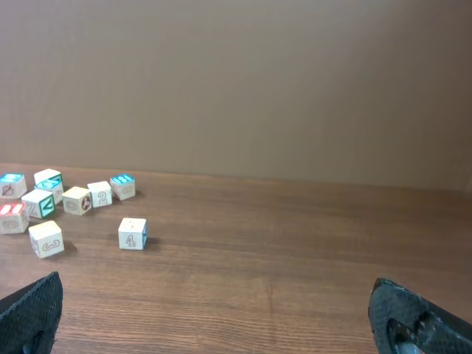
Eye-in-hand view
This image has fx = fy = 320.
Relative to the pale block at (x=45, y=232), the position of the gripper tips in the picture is lower.
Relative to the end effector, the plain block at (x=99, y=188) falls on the left.
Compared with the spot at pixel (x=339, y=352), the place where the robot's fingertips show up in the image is higher.
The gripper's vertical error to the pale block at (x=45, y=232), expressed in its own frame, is 0.150 m down.
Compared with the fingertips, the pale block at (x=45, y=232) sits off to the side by 0.208 m to the left.
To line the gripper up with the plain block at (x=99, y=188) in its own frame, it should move 0.184 m to the left and 0.153 m down.
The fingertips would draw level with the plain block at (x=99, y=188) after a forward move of 0.371 m.
